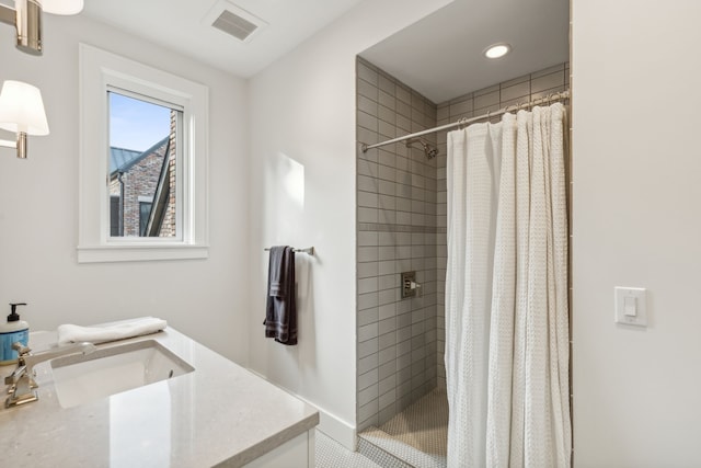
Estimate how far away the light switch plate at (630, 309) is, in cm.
97.7
